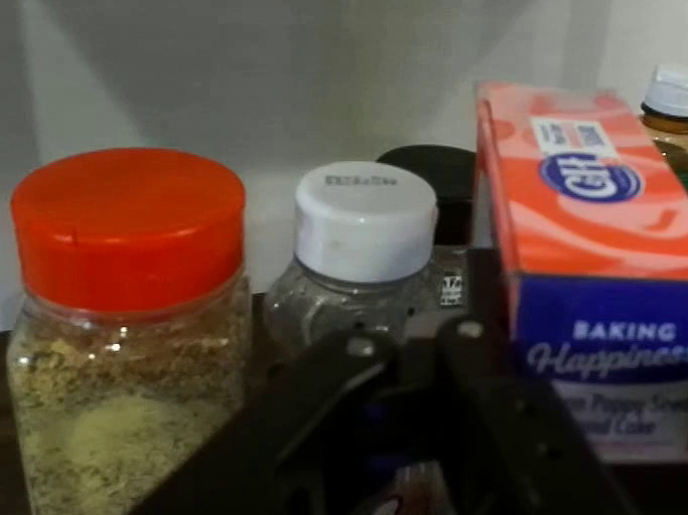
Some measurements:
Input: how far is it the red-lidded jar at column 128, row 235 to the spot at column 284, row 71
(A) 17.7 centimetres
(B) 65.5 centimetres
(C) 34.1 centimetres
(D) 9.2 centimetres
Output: C
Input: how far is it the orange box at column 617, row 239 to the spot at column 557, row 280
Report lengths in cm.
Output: 1.6 centimetres
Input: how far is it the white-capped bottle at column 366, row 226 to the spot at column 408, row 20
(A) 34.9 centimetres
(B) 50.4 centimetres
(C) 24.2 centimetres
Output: A
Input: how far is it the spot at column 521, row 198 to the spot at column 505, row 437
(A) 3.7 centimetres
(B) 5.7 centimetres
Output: B
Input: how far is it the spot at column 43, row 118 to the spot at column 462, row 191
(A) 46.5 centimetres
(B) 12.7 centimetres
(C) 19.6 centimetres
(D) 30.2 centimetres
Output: D
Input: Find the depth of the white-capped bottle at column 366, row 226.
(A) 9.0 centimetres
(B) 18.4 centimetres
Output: B
